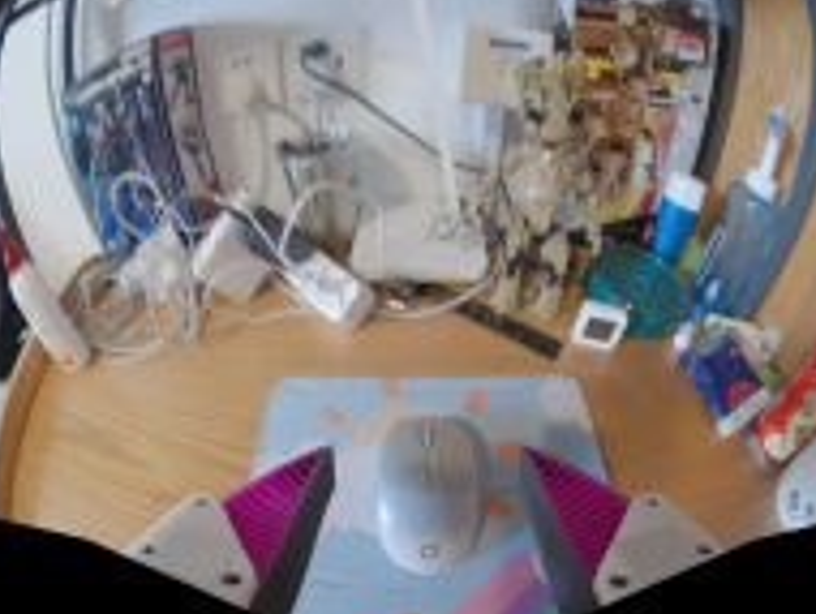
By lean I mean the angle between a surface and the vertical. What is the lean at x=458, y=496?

Roughly 63°

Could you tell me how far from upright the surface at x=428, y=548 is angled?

Roughly 43°

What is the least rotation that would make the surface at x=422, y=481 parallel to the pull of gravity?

Roughly 85°

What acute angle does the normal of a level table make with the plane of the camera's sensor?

Roughly 45°

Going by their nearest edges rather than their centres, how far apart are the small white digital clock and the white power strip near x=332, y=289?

Roughly 18.2 centimeters

